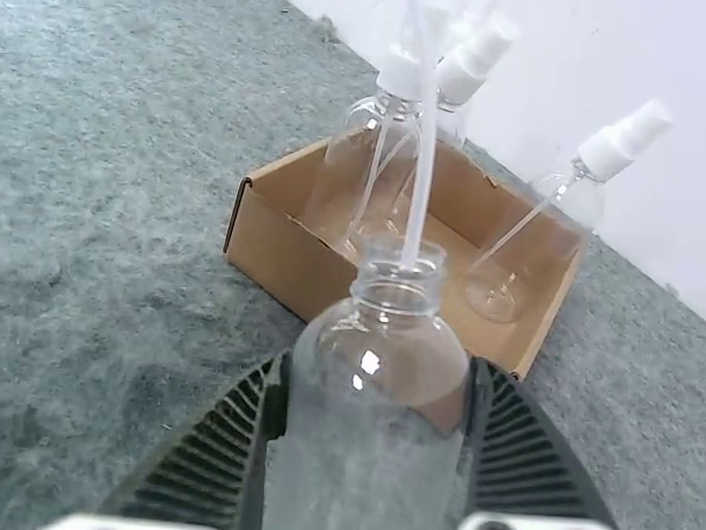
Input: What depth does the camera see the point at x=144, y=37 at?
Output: About 404 mm.
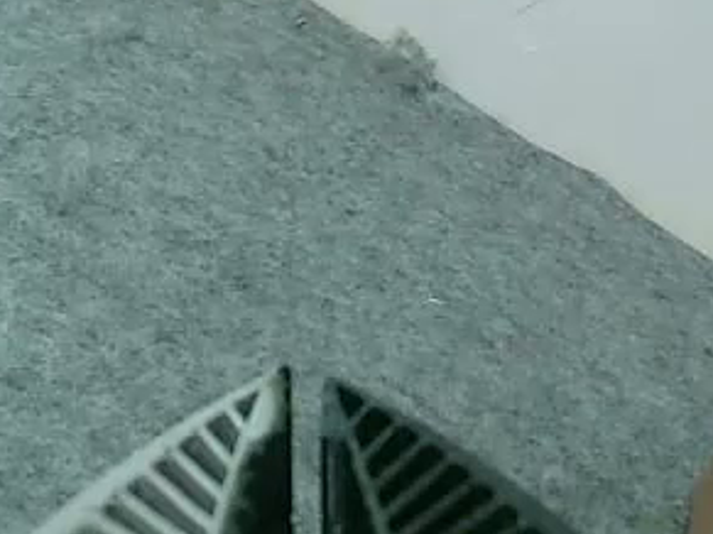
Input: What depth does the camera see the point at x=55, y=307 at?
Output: About 339 mm.
